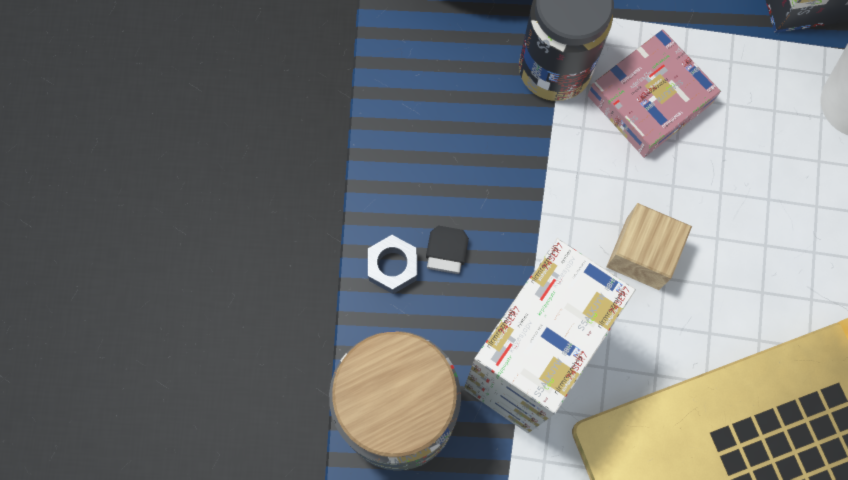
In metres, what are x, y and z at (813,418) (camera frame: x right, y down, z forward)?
(0.302, 0.138, 0.808)

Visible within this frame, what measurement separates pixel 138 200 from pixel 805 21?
0.964m

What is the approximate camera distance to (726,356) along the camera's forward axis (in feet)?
2.730

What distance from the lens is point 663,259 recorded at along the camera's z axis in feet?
2.640

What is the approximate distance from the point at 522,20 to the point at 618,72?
10.2cm

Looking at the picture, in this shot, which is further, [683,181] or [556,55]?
[683,181]

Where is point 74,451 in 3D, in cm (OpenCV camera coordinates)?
(-47.3, 28.6, 140.9)

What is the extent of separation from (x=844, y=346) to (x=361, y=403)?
15.72 inches

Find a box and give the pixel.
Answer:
(547, 337)

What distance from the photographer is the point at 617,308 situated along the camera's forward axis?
2.200 feet

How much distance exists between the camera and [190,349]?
1.445 metres

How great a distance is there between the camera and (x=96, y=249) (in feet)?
4.859

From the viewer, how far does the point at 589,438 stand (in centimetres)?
80.3

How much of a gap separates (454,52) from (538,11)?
13.6cm

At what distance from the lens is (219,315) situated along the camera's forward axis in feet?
4.783

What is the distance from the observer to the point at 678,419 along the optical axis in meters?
0.807

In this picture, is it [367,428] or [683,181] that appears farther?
[683,181]

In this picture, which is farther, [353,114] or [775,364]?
[353,114]
